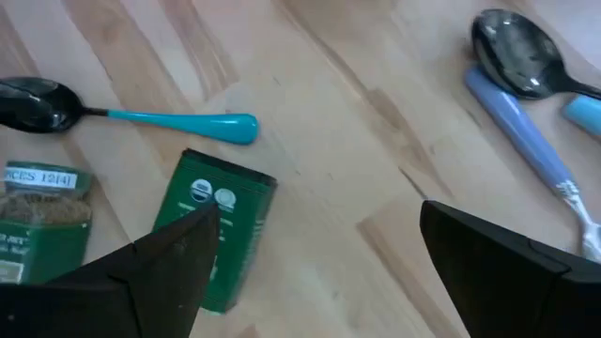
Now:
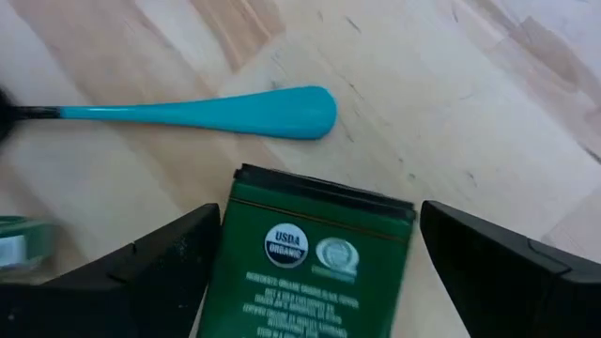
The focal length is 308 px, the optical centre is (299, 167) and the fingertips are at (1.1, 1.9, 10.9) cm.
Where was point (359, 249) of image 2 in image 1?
[236, 195]
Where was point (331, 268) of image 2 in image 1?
[221, 204]
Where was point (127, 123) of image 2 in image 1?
[142, 123]
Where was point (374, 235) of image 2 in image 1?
[246, 190]
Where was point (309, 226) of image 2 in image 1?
[213, 182]
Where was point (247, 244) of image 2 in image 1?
[181, 188]
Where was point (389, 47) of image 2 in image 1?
[295, 97]
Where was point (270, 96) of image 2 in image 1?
[223, 117]
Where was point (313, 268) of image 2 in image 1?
[212, 203]
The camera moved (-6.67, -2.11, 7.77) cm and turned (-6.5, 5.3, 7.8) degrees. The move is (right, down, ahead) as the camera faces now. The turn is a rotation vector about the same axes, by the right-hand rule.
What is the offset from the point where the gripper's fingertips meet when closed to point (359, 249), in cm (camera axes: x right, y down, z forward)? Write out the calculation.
In image 1: (236, 195)
Lens distortion: small
Without the rotation = (236, 195) rotated by (6.5, -5.3, -7.8) degrees = (208, 171)
Parallax in x = 208 - 359 = -151 px
Pixels from centre = 208 - 299 = -91 px
Depth = (focal length * move right - pixels from centre * move ahead) / parallax = (308 * (-6.67) - (-91) * 7.77) / (-151) = (-2054.36 - (-707.07)) / (-151) = -1347.29 / (-151) = 8.9 cm
Right of the camera = (x - centre x) * depth / focal length = (359 - 299) * 8.9 / 308 = 1.7 cm
Down from the camera = (y - centre y) * depth / focal length = (249 - 167) * 8.9 / 308 = 2.4 cm
Offset = (right, down, depth) - fingertips = (1.7, 2.4, 8.9) - (1.1, 1.9, 10.9) = (0.6, 0.5, -2.0) cm
Between the fingers? yes
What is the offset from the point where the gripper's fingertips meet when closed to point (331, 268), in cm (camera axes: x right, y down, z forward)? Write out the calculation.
In image 1: (221, 204)
Lens distortion: small
Without the rotation = (221, 204) rotated by (6.5, -5.3, -7.8) degrees = (194, 182)
Parallax in x = 194 - 331 = -137 px
Pixels from centre = 194 - 299 = -105 px
Depth = (focal length * move right - pixels from centre * move ahead) / parallax = (308 * (-6.67) - (-105) * 7.77) / (-137) = (-2054.36 - (-815.85)) / (-137) = -1238.51 / (-137) = 9.0 cm
Right of the camera = (x - centre x) * depth / focal length = (331 - 299) * 9.0 / 308 = 0.9 cm
Down from the camera = (y - centre y) * depth / focal length = (268 - 167) * 9.0 / 308 = 3.0 cm
Offset = (right, down, depth) - fingertips = (0.9, 3.0, 9.0) - (1.1, 1.9, 10.9) = (-0.2, 1.1, -1.9) cm
Between the fingers? yes
